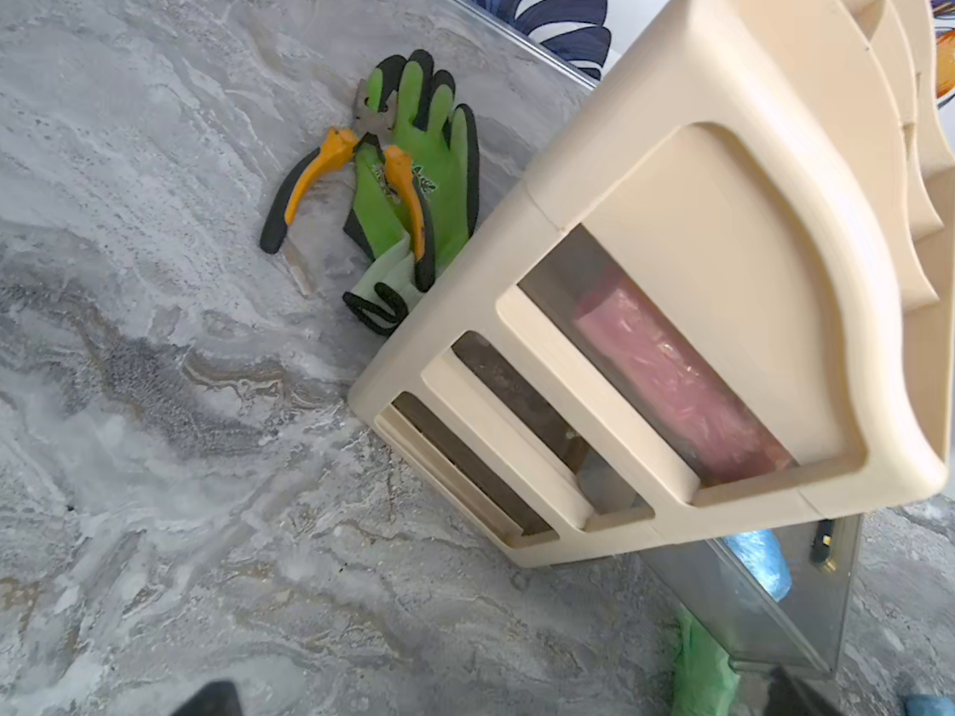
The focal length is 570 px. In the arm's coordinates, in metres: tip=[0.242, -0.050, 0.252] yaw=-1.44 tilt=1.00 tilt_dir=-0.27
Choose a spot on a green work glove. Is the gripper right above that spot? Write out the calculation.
Green work glove: pixel (433, 132)
Going straight down, the gripper lands at: (259, 678)
Gap right in the picture ≈ 0.065 m
Gap up in the picture ≈ 0.357 m
Picture right, in the arm's axes = (cos(yaw), sin(yaw)) = (cos(-1.44), sin(-1.44)) = (0.130, -0.991)
Picture up, in the arm's axes = (-sin(yaw), cos(yaw)) = (0.991, 0.130)
Move = gap right · picture right + gap up · picture up = 0.065 · (0.130, -0.991) + 0.357 · (0.991, 0.130) = (0.362, -0.018) m
New position = tip + move = (0.242, -0.050) + (0.362, -0.018) = (0.604, -0.068) m
Distance to move = √(0.362² + (-0.018)²) = 0.362 m
Lined up (within 0.02 m)? 0.362 ≥ 0.02, so no
